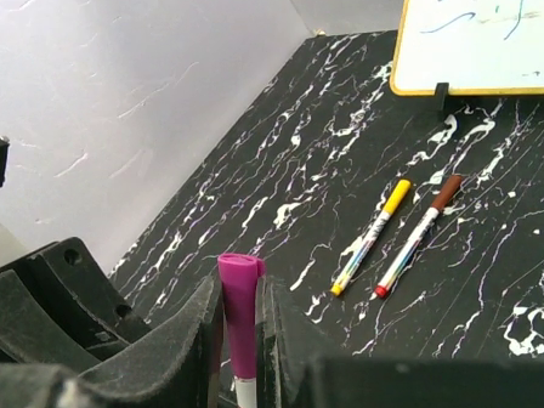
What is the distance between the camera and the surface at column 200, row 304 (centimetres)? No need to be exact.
Somewhere near 11 centimetres.
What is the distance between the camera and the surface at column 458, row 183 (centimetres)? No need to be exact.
Somewhere near 46 centimetres.
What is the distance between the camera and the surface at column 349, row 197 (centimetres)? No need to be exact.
Somewhere near 55 centimetres.
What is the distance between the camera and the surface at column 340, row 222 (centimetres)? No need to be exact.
Somewhere near 53 centimetres.
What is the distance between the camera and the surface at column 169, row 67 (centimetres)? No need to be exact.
Somewhere near 77 centimetres.
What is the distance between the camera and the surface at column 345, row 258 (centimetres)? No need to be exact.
Somewhere near 49 centimetres.
